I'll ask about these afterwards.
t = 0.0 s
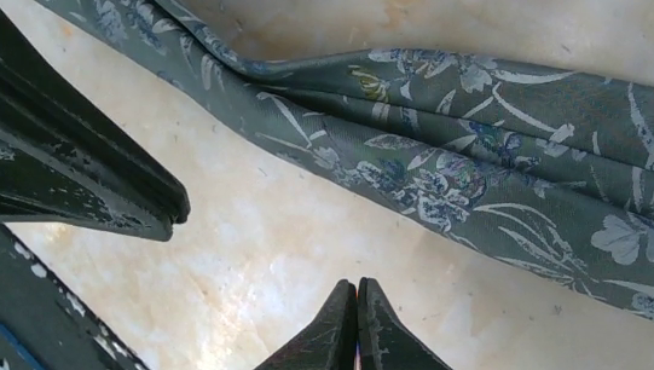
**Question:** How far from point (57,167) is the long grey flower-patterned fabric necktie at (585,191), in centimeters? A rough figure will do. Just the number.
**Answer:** 13

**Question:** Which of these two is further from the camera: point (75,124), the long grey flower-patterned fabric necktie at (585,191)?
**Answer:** long grey flower-patterned fabric necktie at (585,191)

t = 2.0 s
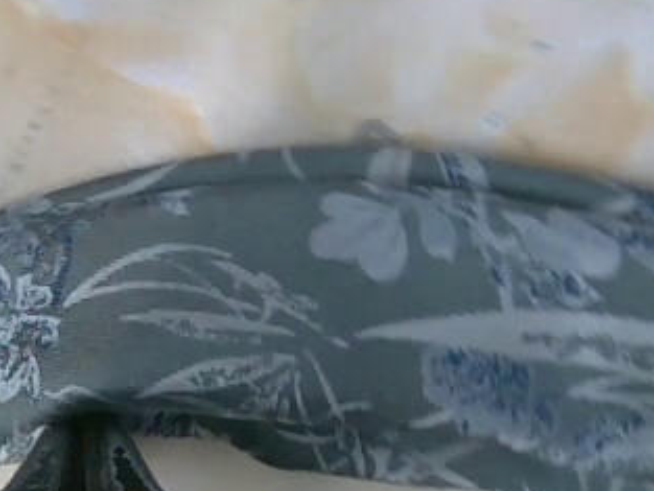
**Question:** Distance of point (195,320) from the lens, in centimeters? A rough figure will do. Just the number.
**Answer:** 12

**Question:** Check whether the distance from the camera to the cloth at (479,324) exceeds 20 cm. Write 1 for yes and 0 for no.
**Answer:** 0

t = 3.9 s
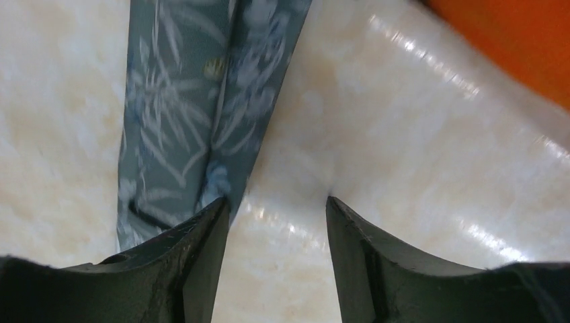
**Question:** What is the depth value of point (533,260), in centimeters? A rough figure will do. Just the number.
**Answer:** 15

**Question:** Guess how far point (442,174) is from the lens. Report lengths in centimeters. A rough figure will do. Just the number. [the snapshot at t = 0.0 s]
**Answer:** 15

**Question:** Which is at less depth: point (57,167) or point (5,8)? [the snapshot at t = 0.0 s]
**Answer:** point (57,167)

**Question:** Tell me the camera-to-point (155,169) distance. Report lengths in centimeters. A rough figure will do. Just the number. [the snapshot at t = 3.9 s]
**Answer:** 14

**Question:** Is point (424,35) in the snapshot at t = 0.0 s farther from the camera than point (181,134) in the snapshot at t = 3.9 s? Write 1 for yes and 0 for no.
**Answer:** 1

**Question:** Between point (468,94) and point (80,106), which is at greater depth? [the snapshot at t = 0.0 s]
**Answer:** point (468,94)

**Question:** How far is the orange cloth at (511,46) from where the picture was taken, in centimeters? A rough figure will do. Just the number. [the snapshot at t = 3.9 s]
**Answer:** 10

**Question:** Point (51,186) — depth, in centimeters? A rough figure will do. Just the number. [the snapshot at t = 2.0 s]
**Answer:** 14

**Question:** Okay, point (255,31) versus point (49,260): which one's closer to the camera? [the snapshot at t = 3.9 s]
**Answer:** point (255,31)

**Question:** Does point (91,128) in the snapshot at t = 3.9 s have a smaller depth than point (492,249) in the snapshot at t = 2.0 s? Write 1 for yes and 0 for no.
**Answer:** 0

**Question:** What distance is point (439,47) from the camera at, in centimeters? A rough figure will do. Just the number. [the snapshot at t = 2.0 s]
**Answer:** 14

